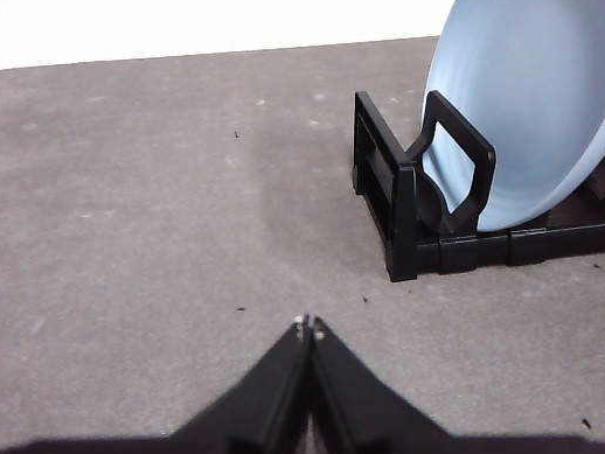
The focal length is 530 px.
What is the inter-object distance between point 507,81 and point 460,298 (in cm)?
15.1

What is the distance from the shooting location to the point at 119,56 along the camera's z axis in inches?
28.20

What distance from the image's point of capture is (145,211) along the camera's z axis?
1.295 feet

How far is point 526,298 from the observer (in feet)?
0.987

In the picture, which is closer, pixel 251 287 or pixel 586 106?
pixel 586 106

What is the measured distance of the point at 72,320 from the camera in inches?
11.92

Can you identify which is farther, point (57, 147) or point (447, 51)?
point (57, 147)

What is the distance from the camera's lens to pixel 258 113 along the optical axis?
1.770 ft

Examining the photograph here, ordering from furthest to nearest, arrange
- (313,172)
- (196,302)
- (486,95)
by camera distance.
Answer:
(313,172) → (486,95) → (196,302)

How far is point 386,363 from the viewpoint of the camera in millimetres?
267

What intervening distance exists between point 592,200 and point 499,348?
0.529ft

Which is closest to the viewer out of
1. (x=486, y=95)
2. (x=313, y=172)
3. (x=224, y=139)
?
(x=486, y=95)

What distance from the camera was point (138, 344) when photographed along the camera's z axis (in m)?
0.285

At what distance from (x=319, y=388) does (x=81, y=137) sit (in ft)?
1.549

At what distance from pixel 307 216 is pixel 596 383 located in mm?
204

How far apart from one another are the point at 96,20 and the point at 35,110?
7.23 inches

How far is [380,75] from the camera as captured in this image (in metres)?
0.616

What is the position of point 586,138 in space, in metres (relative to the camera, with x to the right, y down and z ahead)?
(0.141, -0.044, 0.263)

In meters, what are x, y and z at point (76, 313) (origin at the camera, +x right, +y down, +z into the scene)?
(-0.130, 0.050, 0.307)

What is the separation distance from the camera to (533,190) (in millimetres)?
302

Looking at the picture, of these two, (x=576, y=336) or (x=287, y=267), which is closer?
(x=576, y=336)

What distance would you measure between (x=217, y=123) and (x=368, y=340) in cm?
31.5

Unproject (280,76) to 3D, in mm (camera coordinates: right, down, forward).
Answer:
(-25, -178, 627)
